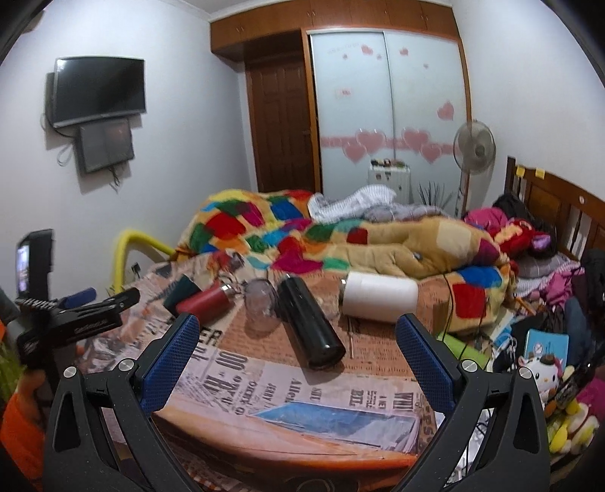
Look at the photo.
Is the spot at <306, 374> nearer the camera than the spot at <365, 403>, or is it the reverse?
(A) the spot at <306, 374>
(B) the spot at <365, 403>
B
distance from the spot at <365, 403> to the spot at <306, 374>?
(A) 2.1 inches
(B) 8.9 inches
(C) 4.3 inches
C
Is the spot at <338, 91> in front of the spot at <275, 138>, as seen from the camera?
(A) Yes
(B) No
A
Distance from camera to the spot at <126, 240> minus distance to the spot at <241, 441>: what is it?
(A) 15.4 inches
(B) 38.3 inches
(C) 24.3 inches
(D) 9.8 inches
B
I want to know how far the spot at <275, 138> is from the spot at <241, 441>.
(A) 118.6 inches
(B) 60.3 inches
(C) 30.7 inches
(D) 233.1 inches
A
